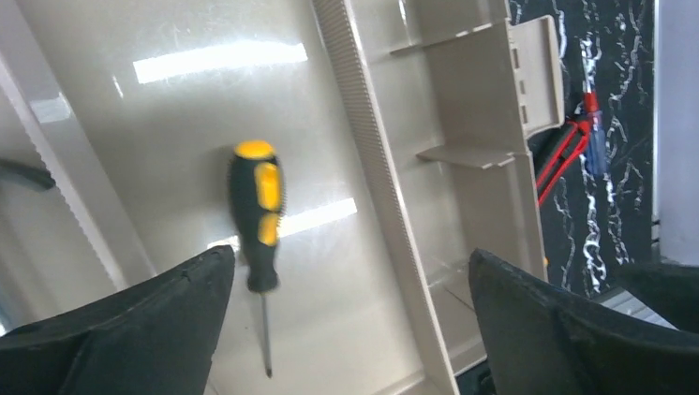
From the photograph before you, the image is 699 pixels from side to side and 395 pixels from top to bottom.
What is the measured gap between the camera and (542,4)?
42.8cm

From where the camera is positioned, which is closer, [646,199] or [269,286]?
[269,286]

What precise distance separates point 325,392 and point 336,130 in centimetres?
18.1

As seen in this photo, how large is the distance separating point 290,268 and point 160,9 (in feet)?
0.510

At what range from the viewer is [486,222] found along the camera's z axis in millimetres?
400

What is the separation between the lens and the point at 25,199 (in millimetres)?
147

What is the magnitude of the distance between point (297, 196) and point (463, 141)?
0.205 m

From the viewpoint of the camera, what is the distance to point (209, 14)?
20.8 cm

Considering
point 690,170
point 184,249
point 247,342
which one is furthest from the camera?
point 690,170

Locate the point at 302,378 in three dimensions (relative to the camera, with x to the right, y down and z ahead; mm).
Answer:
(-32, 123, 271)

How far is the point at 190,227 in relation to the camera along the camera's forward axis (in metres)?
0.224

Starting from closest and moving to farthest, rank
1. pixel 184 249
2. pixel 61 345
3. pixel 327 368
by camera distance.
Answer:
1. pixel 61 345
2. pixel 184 249
3. pixel 327 368

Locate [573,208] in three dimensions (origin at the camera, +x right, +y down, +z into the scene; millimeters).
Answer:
(285, 14, 506)

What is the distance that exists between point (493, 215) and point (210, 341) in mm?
318

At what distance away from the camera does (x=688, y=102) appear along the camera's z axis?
0.529 metres

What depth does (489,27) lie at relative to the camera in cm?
30.1

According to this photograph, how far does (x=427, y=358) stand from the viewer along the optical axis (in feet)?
0.939

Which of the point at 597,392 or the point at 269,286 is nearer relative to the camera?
the point at 597,392

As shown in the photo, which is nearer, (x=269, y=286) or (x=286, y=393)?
(x=269, y=286)

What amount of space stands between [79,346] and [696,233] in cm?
74.9

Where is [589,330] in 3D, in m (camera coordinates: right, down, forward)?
(0.045, 0.025, 0.074)

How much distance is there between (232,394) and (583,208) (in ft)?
1.534

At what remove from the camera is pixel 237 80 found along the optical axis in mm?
219
